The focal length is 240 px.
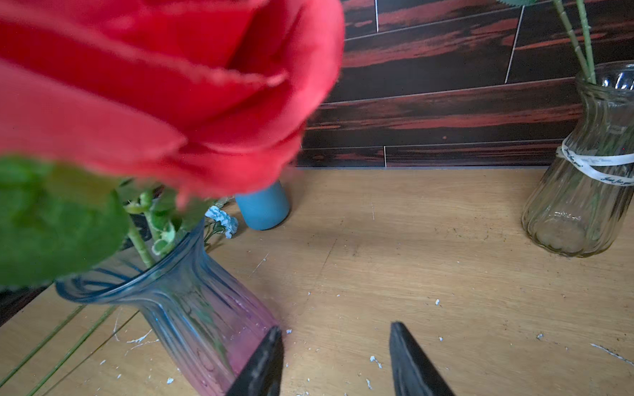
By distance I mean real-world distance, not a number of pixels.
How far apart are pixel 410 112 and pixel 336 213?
256mm

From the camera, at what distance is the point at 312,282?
1.262ft

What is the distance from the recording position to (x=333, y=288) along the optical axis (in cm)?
36.6

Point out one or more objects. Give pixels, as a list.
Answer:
- clear glass vase (591, 166)

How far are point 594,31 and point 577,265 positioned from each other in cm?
33.5

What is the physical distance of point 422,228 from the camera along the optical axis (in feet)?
1.35

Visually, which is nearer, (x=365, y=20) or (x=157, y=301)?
(x=157, y=301)

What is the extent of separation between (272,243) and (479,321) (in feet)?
1.14

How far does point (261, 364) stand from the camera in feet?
0.25

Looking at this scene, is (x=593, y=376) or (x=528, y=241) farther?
(x=528, y=241)

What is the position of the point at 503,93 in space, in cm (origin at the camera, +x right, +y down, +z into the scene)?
(34.5, -18.0, 42.4)

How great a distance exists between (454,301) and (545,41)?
412 millimetres

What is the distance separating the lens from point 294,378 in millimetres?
289

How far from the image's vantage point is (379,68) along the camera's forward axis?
47.8 cm

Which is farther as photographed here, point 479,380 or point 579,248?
point 579,248

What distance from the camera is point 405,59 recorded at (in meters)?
0.45

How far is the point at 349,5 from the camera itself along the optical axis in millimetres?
436

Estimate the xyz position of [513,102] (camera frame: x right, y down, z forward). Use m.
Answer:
(0.367, -0.167, 0.426)
